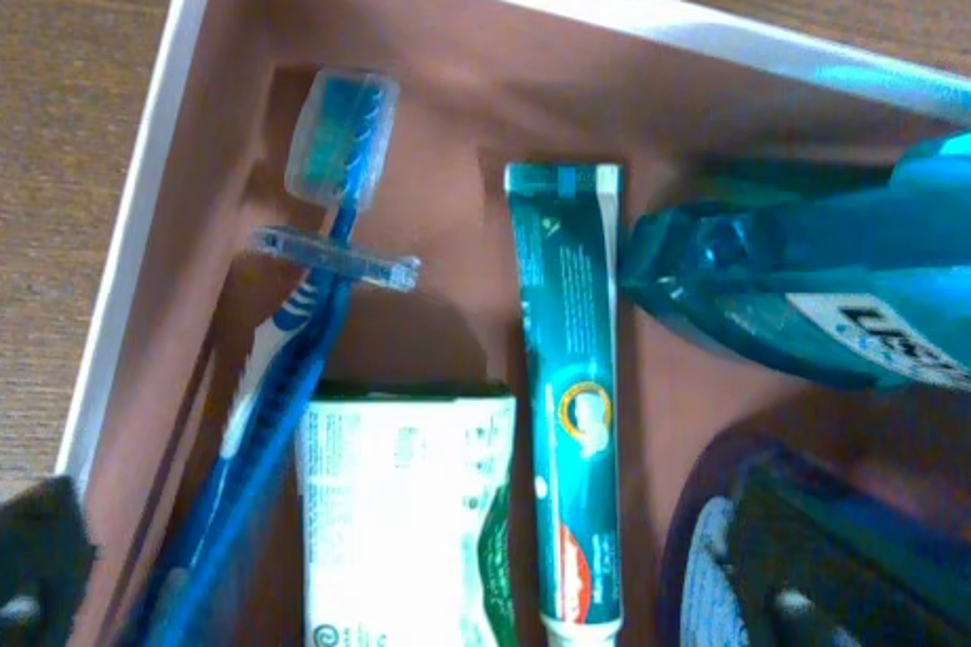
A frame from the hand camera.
[request] How much farther forward along the gripper's axis is the teal toothpaste tube than the fingertips, in m?
[reply] 0.11
[request] Lining up with the teal toothpaste tube — what's the left/right and up/down move for the gripper, in m?
[reply] 0.04 right / 0.01 up
[request] Tell me how to nudge the arm so it's aiming right at the bottle at (904,281). (in m)
[reply] 0.07 right / 0.03 up
